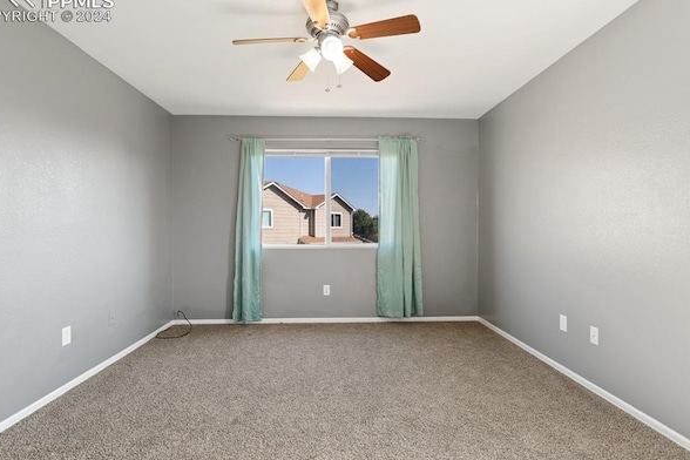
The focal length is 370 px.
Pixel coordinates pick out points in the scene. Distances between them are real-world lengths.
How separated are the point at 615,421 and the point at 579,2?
235 centimetres

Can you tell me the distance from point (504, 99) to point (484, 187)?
0.95 m

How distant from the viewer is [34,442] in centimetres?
182

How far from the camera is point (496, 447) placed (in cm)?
180

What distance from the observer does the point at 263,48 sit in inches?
102

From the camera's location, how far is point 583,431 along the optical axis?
194cm

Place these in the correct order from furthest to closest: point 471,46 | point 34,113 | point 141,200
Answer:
point 141,200, point 471,46, point 34,113

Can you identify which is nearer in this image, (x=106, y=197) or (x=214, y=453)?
(x=214, y=453)

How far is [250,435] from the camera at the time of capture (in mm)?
1892

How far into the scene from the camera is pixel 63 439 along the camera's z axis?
6.09 feet

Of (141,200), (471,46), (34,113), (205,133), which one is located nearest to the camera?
(34,113)

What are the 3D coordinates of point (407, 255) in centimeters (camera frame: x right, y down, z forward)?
(70, 28, 412)

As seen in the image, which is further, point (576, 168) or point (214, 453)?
point (576, 168)

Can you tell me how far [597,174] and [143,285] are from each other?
151 inches

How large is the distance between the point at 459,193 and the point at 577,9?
2290mm

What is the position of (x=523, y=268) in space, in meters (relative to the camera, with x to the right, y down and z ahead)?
(1.60, 0.34, 3.28)

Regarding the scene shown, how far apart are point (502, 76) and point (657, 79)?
1269 mm

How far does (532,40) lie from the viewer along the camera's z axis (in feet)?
8.15

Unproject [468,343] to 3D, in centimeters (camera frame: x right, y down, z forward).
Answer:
(115, 106, 342)

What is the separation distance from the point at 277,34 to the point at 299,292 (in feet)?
8.74

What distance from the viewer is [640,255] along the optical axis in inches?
81.1

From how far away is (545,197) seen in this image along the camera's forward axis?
2934 millimetres

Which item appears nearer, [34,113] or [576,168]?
[34,113]
